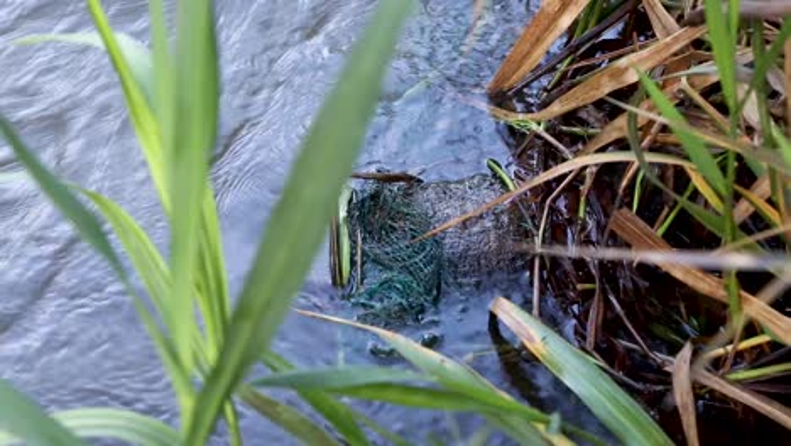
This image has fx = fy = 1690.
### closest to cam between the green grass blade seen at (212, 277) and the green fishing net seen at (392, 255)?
Closer: the green grass blade

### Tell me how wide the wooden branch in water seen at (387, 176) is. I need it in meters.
It's about 0.013 meters across.

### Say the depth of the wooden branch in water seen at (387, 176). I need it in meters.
2.576 meters, roughly.

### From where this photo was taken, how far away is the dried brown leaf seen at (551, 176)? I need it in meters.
The dried brown leaf seen at (551, 176) sits about 2.237 meters away.

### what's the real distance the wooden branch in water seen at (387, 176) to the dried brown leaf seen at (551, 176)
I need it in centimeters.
It's about 40.4 centimeters.

